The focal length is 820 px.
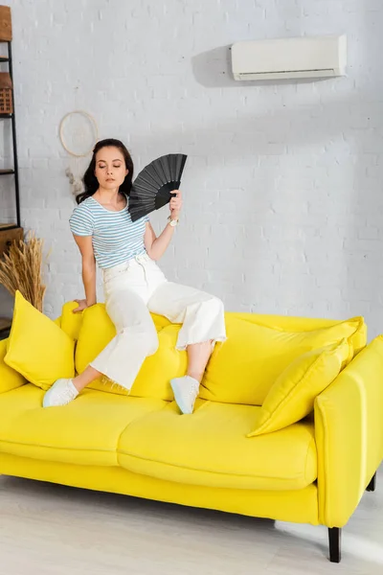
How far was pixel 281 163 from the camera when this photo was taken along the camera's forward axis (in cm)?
546

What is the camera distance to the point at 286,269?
5551 millimetres

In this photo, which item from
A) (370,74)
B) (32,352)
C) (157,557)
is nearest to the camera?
(157,557)

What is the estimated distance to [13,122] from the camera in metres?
6.17

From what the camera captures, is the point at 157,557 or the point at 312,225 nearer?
the point at 157,557

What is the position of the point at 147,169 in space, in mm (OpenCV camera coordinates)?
(-222, -602, 4172)

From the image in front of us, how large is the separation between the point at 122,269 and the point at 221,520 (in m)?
1.38

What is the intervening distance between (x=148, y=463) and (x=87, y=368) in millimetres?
724

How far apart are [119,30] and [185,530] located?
371cm

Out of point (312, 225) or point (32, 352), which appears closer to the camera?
point (32, 352)

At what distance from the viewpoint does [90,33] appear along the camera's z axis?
19.2ft

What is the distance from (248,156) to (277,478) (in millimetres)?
2964

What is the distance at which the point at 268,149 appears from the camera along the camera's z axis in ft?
17.9

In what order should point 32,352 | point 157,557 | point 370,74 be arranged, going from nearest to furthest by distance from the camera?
point 157,557
point 32,352
point 370,74

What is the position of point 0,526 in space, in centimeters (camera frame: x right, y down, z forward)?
(-81, 101, 346)

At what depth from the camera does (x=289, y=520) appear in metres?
3.12

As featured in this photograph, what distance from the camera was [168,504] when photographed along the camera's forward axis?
3635mm

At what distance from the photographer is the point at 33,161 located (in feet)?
20.4

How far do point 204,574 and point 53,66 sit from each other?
13.6 ft

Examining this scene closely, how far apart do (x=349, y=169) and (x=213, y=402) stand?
2.20 meters

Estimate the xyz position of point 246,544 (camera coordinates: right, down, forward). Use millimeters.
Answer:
(219, 1021, 3252)

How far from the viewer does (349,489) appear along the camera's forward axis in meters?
3.10

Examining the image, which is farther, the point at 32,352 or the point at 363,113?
the point at 363,113
